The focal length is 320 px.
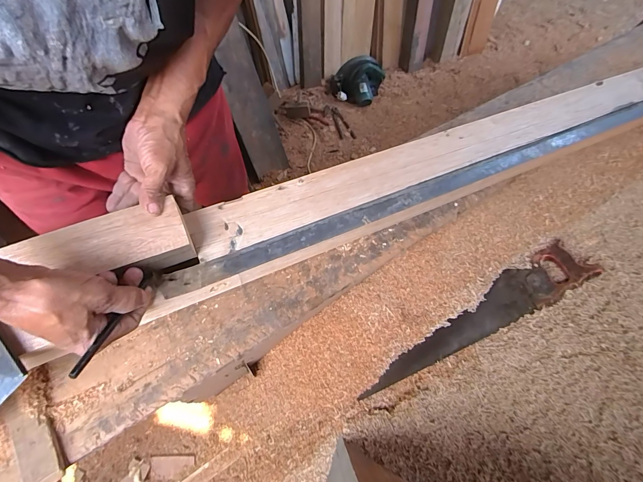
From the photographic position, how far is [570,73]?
74.0 centimetres

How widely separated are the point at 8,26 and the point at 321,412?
73.4 cm

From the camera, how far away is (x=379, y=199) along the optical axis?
19.17 inches

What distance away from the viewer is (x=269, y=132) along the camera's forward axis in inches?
46.97

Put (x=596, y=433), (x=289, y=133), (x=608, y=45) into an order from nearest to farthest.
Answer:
(x=596, y=433), (x=608, y=45), (x=289, y=133)

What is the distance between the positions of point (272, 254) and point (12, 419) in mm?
341

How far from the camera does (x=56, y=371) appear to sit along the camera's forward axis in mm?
389

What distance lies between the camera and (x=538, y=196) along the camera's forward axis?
2.342 feet

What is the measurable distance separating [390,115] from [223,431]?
1.403 metres

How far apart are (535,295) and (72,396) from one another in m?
0.779

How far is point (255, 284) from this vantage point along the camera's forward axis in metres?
0.465

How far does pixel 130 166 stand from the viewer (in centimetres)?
40.3

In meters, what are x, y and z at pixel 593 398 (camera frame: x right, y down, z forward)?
(0.410, 0.237, 0.480)

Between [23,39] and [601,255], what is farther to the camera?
[601,255]

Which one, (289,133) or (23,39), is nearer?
(23,39)

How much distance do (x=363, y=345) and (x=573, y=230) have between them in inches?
21.94

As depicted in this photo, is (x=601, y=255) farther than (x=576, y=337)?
Yes

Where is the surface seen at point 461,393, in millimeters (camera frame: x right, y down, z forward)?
(260, 284, 591)

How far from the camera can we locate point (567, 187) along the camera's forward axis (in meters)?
0.727

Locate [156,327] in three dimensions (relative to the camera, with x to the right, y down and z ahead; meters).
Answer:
(-0.221, 0.115, 0.426)

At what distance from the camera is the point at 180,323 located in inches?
16.94

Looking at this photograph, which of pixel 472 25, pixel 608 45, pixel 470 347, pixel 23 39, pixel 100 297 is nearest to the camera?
pixel 23 39

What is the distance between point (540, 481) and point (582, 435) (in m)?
0.090
